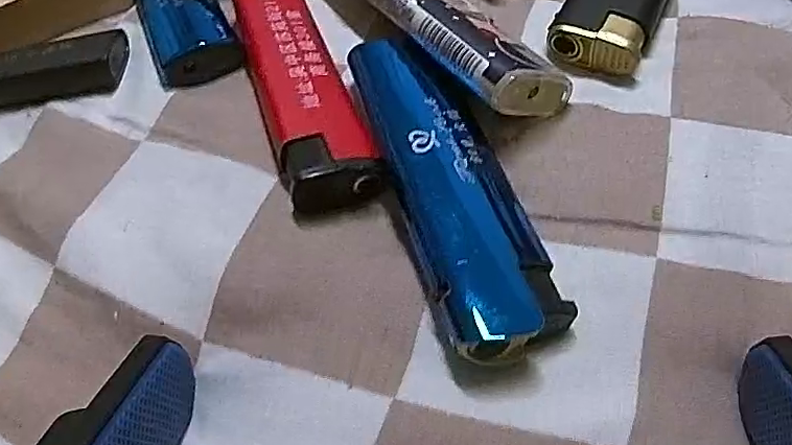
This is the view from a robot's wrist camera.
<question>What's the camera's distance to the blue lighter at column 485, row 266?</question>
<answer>Approximately 10.5 centimeters.</answer>
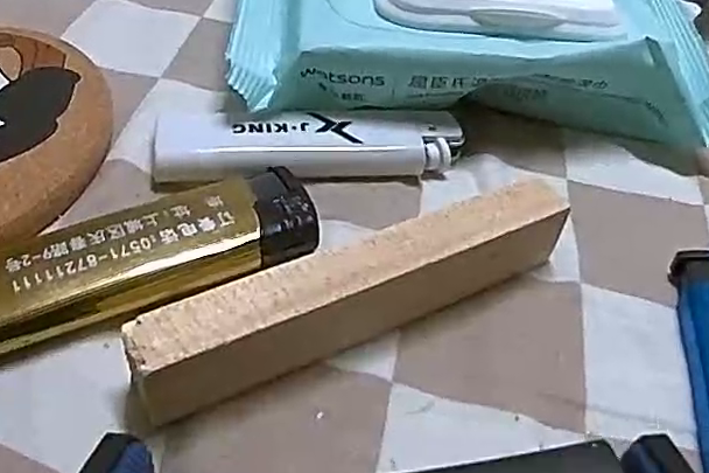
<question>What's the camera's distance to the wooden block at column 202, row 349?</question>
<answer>Approximately 11.4 centimeters.</answer>
